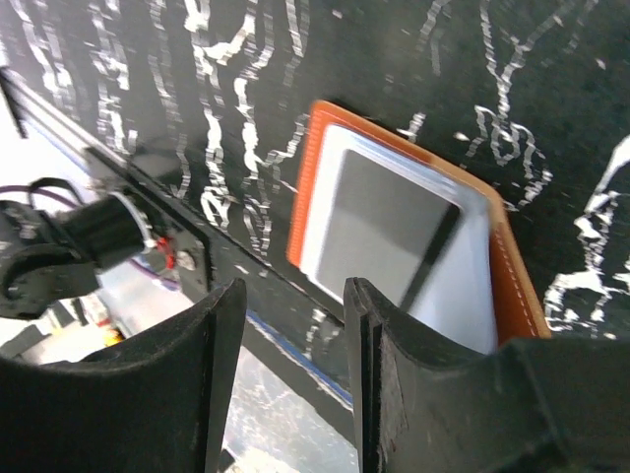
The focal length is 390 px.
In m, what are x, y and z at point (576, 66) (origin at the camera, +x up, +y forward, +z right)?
(0.050, 0.109, 0.074)

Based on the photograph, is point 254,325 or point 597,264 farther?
point 254,325

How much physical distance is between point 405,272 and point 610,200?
7.8cm

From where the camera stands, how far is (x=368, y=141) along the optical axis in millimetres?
157

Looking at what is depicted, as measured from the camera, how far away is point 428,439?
6.1cm

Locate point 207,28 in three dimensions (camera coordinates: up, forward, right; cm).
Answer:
(11.1, 20.1, -5.7)

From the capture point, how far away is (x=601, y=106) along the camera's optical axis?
11.0 centimetres

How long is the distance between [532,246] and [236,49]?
0.536ft

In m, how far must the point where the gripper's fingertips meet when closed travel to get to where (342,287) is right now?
0.06

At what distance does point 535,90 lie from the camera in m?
0.12

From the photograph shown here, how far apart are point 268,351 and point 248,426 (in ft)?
0.71

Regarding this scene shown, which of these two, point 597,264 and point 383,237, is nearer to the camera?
point 597,264

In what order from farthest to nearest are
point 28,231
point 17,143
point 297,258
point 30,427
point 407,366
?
point 17,143
point 28,231
point 297,258
point 407,366
point 30,427

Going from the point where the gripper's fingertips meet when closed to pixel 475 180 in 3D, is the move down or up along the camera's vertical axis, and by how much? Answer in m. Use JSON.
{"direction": "up", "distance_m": 0.038}

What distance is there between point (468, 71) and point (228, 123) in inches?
5.56

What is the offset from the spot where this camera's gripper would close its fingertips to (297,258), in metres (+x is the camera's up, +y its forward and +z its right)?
(0.006, 0.079, -0.002)

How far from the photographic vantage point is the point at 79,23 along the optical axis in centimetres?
29.0

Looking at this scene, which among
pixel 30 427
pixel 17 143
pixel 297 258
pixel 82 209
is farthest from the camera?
pixel 17 143

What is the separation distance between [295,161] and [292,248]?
0.176 feet

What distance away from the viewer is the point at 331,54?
0.16 m

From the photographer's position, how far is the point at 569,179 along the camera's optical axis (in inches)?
4.87

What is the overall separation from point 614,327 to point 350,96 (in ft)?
0.43

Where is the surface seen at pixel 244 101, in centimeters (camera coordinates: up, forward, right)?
(7.5, 20.8, -3.8)

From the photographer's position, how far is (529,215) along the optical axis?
0.14 metres

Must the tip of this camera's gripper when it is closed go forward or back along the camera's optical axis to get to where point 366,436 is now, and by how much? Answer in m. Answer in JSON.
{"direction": "back", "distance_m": 0.046}

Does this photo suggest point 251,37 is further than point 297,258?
No

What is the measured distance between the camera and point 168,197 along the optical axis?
1.075 feet
